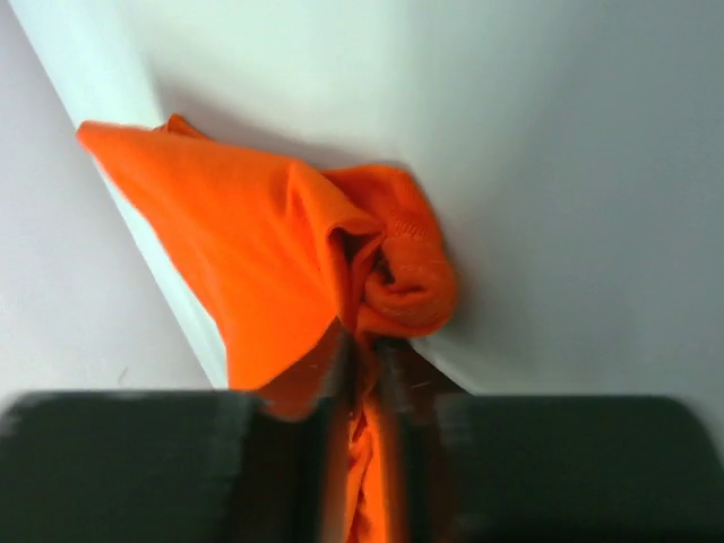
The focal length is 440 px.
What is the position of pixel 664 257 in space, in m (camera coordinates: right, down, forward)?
(0.052, -0.003, 0.077)

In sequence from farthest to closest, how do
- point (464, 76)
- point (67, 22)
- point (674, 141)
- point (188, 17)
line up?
point (67, 22)
point (188, 17)
point (464, 76)
point (674, 141)

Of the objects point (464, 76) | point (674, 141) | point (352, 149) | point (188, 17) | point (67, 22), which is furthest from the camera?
point (67, 22)

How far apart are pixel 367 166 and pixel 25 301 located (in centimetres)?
73.7

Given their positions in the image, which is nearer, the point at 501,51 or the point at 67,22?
the point at 501,51

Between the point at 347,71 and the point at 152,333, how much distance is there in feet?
2.498

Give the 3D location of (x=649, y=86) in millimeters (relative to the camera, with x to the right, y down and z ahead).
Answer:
(44, -29, 68)

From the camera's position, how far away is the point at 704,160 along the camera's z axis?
0.067 meters

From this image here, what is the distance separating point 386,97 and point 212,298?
0.555ft

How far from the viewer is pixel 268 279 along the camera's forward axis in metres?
0.185

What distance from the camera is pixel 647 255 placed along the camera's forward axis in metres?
0.079

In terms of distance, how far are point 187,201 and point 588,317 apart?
16.5 cm

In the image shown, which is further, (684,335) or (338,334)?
(338,334)

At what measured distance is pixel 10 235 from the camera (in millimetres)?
630

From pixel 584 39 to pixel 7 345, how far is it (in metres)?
0.823

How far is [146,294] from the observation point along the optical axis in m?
0.753

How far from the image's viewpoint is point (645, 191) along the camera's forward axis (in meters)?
0.075

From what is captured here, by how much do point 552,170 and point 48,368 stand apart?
0.819m

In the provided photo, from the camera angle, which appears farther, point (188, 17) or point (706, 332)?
point (188, 17)

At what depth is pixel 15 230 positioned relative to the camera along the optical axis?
0.632 metres

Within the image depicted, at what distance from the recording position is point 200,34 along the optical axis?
0.606ft

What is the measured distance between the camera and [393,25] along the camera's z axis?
103 millimetres

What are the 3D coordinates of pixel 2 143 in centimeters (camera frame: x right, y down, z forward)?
(-50.6, -18.3, 60.8)
